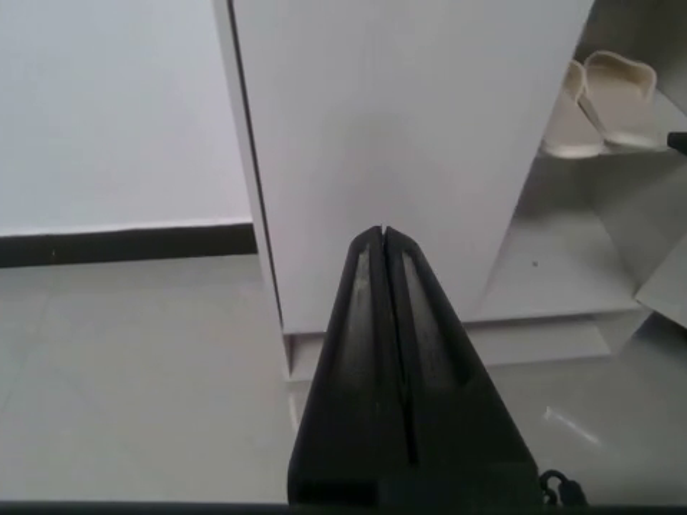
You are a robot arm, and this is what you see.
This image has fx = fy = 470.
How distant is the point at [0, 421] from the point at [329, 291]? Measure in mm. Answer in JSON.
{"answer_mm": 415}

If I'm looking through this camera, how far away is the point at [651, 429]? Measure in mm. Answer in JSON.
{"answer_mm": 532}

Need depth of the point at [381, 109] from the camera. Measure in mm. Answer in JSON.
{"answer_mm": 285}

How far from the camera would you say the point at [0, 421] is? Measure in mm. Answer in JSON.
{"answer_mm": 510}

